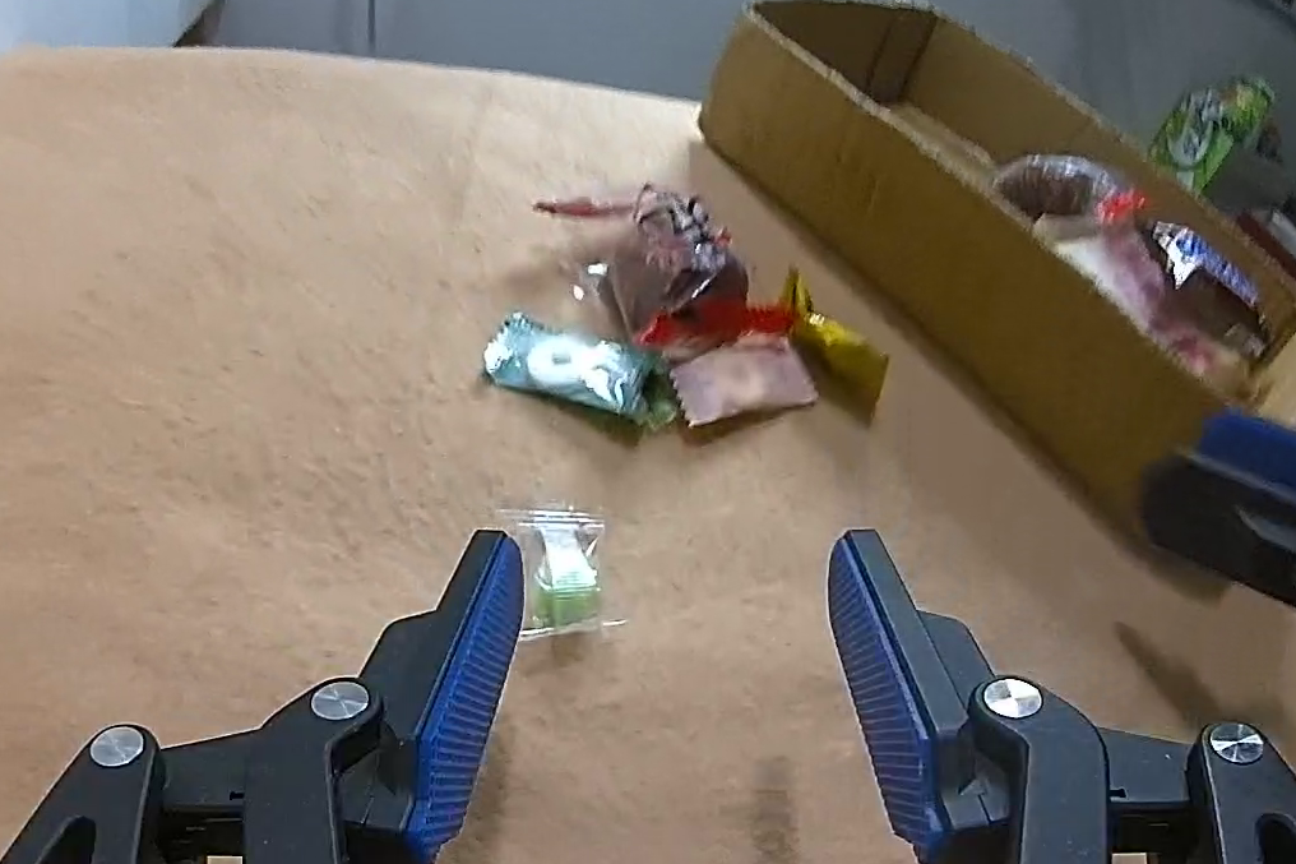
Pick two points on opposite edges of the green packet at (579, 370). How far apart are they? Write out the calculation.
True span ≈ 5.2 cm
Opposite edges: (489, 344), (673, 397)
Span in pixels = √((673 − 489)² + (397 − 344)²) = 191 px
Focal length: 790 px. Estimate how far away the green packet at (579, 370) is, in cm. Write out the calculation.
Depth = focal length × true span ÷ span in pixels = 790 × 5.2 ÷ 191 = 21.5 cm
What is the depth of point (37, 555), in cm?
12.7
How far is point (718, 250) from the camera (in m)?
0.22
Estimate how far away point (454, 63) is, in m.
0.71
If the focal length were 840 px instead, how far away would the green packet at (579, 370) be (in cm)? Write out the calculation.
Depth = focal length × true span ÷ span in pixels = 840 × 5.2 ÷ 191 = 22.9 cm
